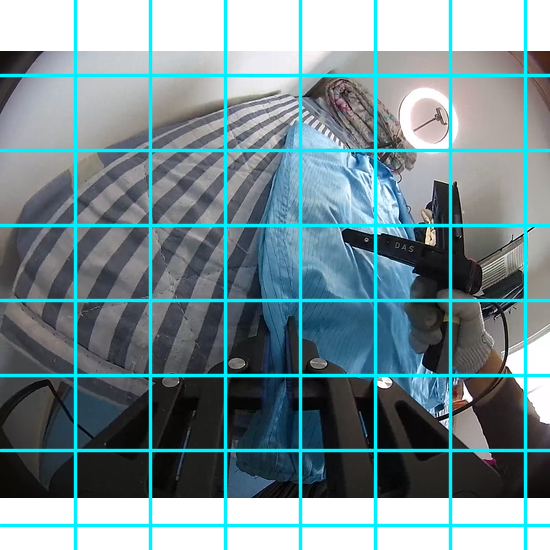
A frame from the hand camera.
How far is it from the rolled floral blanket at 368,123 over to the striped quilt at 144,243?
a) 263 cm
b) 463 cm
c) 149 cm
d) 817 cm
c
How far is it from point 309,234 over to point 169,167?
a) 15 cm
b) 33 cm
a
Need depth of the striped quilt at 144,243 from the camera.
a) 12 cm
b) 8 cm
a
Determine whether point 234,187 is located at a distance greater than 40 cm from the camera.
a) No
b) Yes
a
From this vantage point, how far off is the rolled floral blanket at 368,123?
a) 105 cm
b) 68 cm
a
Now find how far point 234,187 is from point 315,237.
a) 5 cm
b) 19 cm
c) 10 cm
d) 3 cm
c
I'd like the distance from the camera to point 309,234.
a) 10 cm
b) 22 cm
b
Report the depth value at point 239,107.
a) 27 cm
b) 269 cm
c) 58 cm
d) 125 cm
a
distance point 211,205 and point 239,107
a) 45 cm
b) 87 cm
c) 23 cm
c
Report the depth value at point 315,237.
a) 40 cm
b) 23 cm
b
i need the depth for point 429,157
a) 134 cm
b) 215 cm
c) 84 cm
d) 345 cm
a
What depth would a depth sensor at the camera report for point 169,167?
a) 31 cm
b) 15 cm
b
